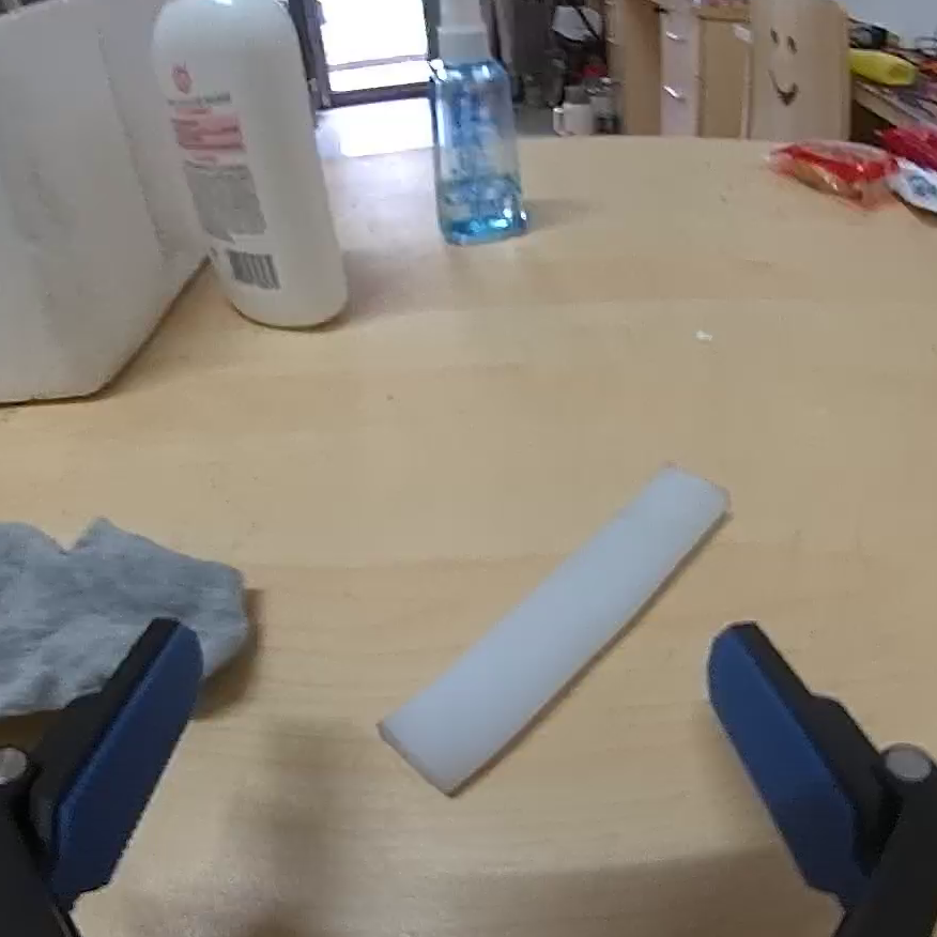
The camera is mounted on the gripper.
Right or left? Which way must the smooth white pump bottle located at [229, 64] be moved for it to appear horizontally centred in the photo?
right

Is the white foam strip located at [503, 682] too wide for the robot's fingers, which open to 4 cm? (Y/N)
N.

Compared with the white foam strip located at [503, 682], which side is the smooth white pump bottle located at [229, 64] on in the image, left or right?
left

Toward the smooth white pump bottle located at [229, 64], does the white foam strip located at [503, 682] need to move up or down in the image?
up

